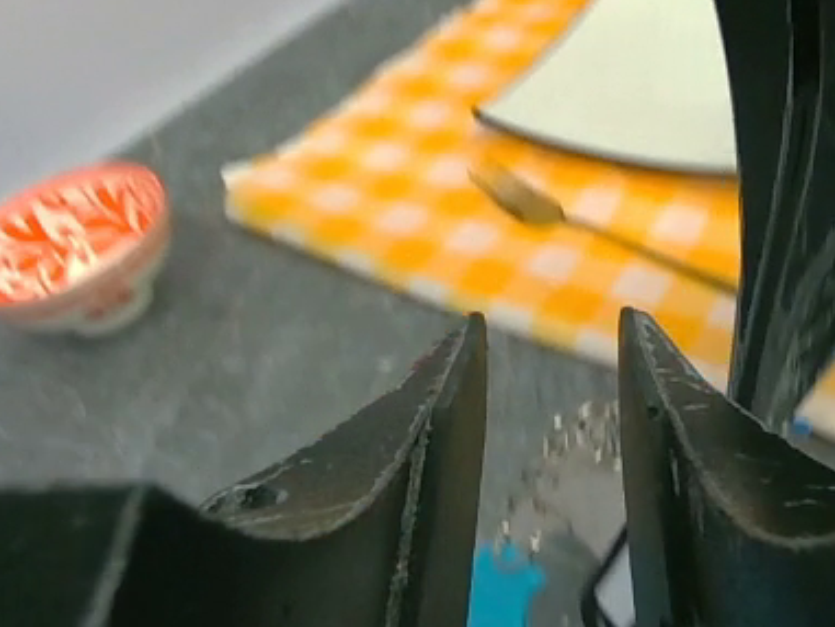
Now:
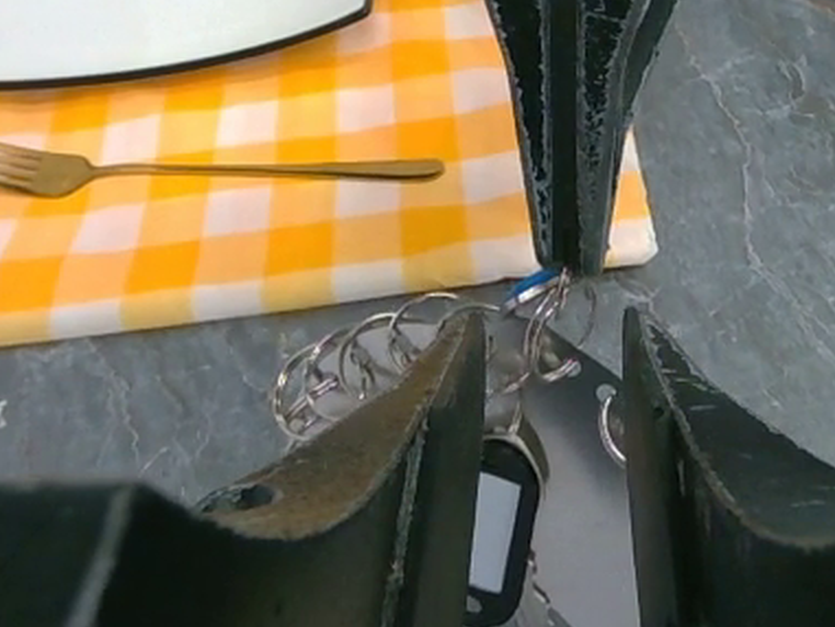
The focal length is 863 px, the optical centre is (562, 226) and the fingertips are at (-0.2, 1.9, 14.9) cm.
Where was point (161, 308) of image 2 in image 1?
[556, 332]
